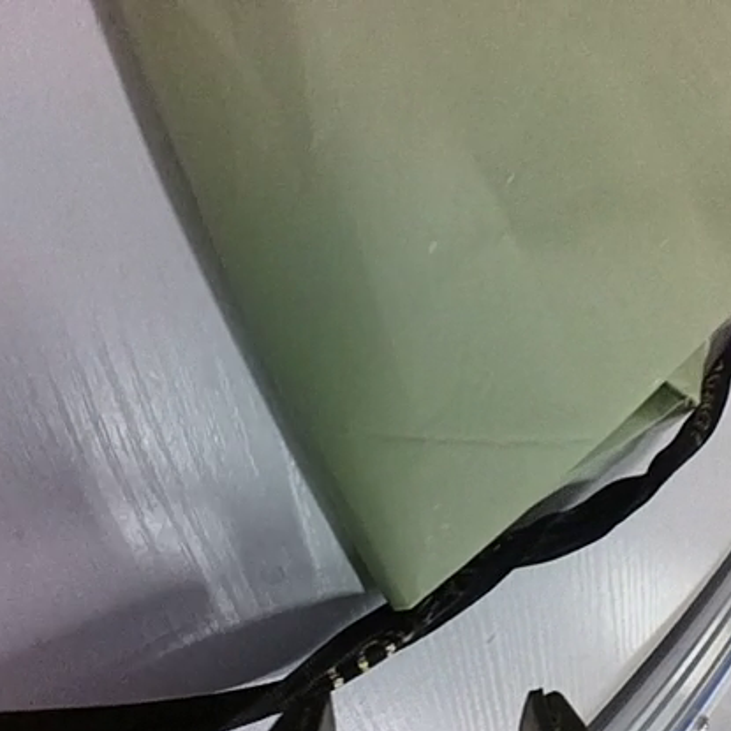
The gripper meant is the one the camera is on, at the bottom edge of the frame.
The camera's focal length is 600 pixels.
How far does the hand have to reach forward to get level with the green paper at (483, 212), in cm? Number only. 4.2
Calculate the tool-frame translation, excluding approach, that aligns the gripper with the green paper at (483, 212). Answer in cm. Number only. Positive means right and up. [0.8, 7.5]
